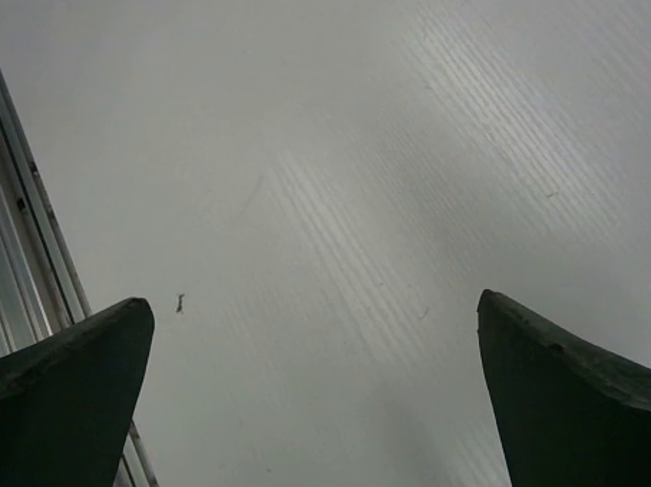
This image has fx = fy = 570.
<question>Give me the difference in range between the point at 88,227 and the point at 590,297, the first being farther.</question>
<answer>~16.0 centimeters</answer>
<question>how far the point at 339,400 from the point at 88,227</question>
<answer>~22.9 centimeters</answer>
<question>I want to know how far the point at 590,297 is from the point at 588,466.</question>
<answer>~18.2 centimeters</answer>
<question>Would you say the point at 491,454 lies more than 39 centimeters from where the camera is?</question>
<answer>no</answer>
<question>distance the point at 491,454 and the point at 0,156</question>
<answer>~44.4 centimeters</answer>
<question>From the camera's viewpoint, is the point at 339,400 closer in than the point at 0,156?</question>
<answer>yes</answer>
